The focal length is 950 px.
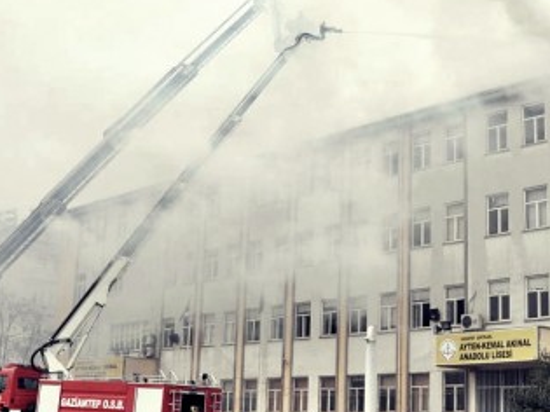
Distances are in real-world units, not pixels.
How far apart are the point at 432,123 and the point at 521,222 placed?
5406mm

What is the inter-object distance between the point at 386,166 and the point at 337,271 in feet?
20.0

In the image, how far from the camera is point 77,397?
2821cm

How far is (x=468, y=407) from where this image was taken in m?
36.5

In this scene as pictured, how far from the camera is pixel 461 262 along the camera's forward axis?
38.7m

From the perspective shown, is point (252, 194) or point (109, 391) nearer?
point (109, 391)

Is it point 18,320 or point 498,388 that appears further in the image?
point 18,320

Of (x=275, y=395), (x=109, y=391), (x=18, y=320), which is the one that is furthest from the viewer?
(x=18, y=320)

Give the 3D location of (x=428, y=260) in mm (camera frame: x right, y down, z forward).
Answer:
(6513, 2336, 39830)

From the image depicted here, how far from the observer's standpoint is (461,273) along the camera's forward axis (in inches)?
1517

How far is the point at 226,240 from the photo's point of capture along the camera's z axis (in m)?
41.0

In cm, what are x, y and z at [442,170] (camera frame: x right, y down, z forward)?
(709, -152, 3968)

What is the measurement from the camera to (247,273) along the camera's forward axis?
4461cm

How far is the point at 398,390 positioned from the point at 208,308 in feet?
42.7

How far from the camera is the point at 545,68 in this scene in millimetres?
28571

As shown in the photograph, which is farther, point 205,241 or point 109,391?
point 205,241

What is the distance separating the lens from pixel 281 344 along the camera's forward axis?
4603 centimetres

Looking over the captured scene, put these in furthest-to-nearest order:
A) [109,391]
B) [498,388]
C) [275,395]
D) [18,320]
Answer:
[18,320] → [275,395] → [498,388] → [109,391]

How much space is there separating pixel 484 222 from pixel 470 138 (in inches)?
141

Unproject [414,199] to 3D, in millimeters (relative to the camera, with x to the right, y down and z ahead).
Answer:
(5981, -262, 40283)

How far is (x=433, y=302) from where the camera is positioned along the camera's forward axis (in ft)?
129

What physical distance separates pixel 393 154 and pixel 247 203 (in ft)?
21.6

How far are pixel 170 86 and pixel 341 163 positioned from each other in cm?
1160
